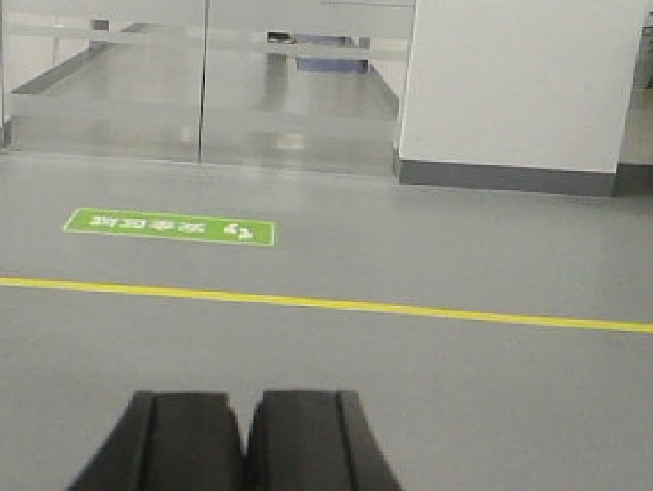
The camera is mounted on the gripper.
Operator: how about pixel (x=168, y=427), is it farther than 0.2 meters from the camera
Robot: No.
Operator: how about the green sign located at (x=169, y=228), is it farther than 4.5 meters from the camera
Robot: No.
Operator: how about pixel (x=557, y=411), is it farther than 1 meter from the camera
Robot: Yes.
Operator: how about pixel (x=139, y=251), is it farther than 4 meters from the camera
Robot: No.
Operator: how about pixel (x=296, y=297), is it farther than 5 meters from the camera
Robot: No.
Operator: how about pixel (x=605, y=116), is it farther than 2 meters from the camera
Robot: Yes.
